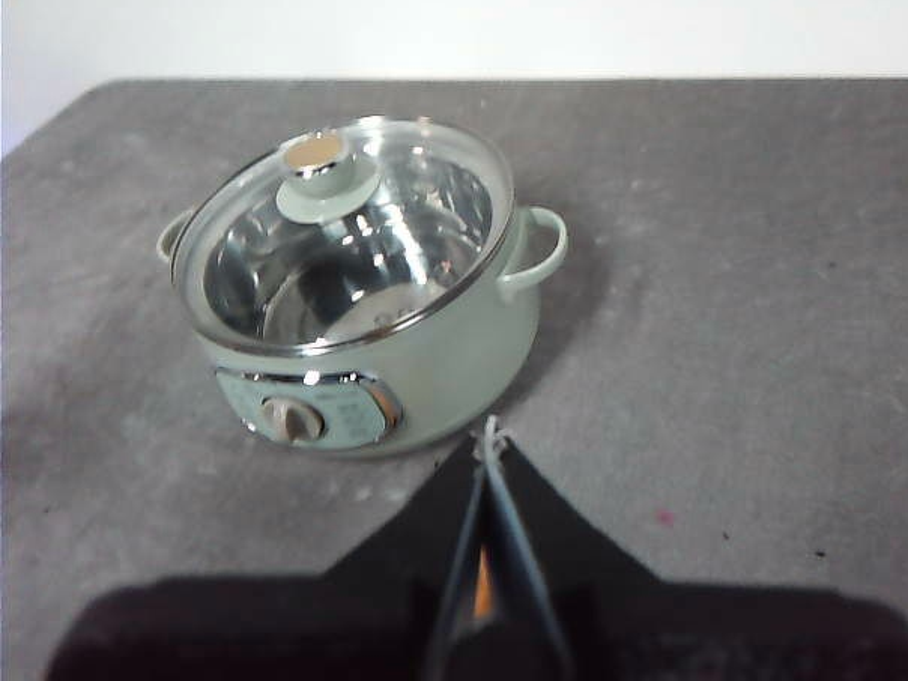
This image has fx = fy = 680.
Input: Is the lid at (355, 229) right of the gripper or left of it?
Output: Left.
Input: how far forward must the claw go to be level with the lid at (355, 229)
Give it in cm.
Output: Approx. 42.3 cm.
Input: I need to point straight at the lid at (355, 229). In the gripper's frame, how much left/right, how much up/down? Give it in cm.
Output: 10.9 cm to the left, 5.7 cm down.
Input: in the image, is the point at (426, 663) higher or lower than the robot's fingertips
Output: Lower.
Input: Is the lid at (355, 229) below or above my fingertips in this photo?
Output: Above.
